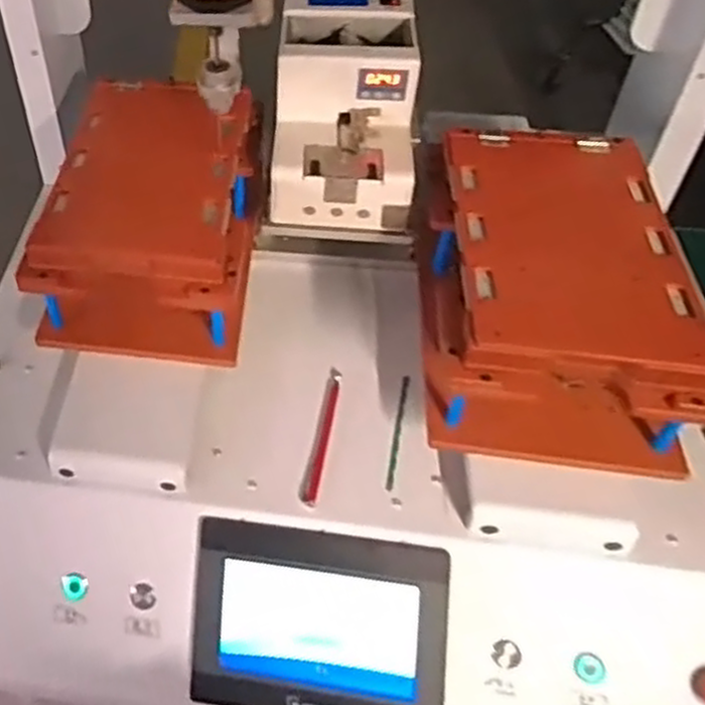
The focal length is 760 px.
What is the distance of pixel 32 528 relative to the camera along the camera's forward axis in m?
0.67

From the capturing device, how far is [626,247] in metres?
0.66

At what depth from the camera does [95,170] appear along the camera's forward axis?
0.65m

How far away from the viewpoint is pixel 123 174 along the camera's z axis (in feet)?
2.17

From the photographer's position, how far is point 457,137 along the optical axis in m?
0.71

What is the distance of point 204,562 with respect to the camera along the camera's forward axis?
67.0 centimetres

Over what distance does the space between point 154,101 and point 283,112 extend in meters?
0.13

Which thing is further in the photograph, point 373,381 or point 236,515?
point 373,381

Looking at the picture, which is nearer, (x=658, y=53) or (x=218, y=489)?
(x=218, y=489)

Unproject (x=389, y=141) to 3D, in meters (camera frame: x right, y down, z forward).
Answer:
(0.033, -0.198, 0.713)

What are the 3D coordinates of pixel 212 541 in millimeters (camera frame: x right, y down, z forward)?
(-122, 150, 667)

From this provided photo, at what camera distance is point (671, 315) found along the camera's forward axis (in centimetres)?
62.0

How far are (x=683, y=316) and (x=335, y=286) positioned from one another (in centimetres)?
31.6

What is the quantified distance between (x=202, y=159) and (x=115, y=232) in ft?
0.38

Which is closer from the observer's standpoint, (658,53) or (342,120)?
(342,120)

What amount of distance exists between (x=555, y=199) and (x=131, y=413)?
16.09 inches

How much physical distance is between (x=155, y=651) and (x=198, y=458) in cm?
15.4

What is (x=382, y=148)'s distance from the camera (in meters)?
0.71

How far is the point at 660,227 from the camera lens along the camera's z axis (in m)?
0.67

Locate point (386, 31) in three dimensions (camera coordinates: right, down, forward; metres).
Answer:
(0.036, -0.324, 0.750)

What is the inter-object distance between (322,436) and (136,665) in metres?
0.24
